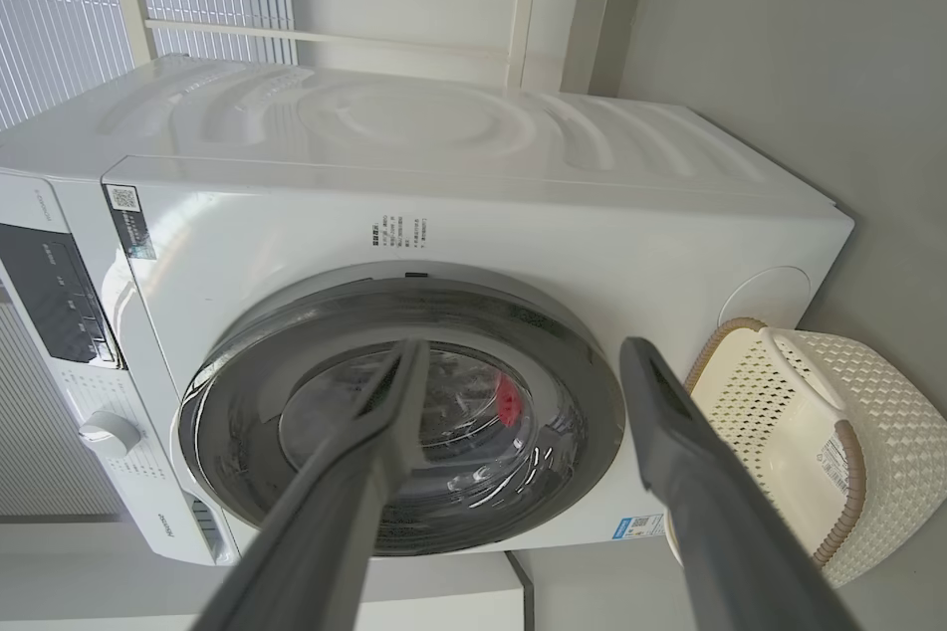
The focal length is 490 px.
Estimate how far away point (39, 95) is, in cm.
120.6
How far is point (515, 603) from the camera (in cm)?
192.5
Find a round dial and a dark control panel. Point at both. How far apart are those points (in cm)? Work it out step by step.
Round dial: at (109, 433), depth ≈ 52.1 cm
Dark control panel: at (53, 293), depth ≈ 42.5 cm
Difference across the image ≈ 15.2 cm
Depth difference = 52.1 - 42.5 = 9.6 cm
Distance = √(difference across the image² + depth difference²) = √(15.2² + 9.6²) = 18.0 cm
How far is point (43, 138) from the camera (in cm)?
41.9
